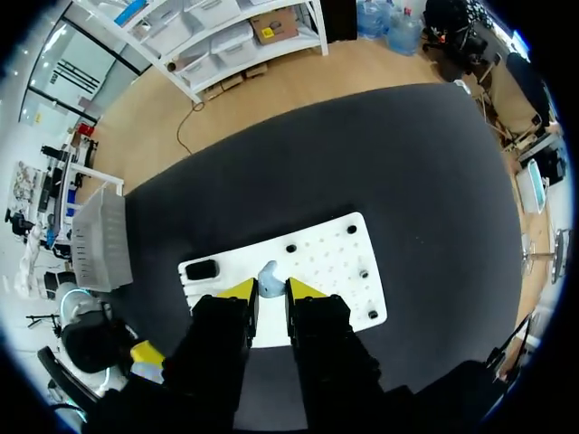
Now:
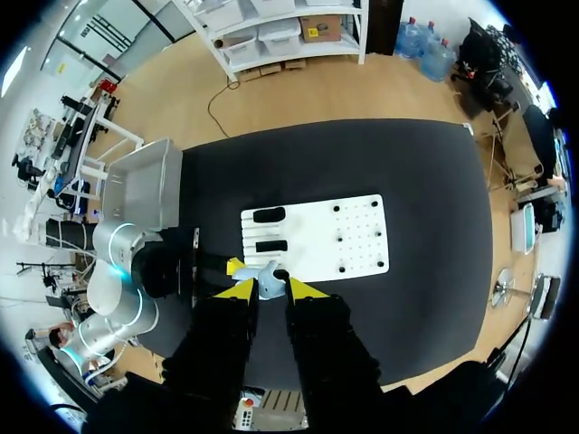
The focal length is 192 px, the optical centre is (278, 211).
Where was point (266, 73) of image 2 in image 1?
[228, 87]
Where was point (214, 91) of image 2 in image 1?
[181, 117]
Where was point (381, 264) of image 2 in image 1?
[374, 314]
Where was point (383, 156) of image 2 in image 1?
[354, 150]
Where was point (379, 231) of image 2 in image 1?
[365, 268]
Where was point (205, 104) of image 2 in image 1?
[174, 132]
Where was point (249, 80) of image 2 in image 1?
[212, 98]
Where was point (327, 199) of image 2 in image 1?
[275, 236]
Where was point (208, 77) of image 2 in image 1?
[174, 104]
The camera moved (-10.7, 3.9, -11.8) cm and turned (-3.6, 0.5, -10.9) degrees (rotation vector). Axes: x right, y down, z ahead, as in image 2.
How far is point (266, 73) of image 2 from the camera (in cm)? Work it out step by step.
Match in image 1: (228, 87)
Lens distortion: too large to triangulate
Estimated depth ≈ 134.1 cm
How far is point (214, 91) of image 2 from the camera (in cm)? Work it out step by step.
Match in image 1: (181, 117)
Lens distortion: too large to triangulate
Estimated depth ≈ 147.2 cm
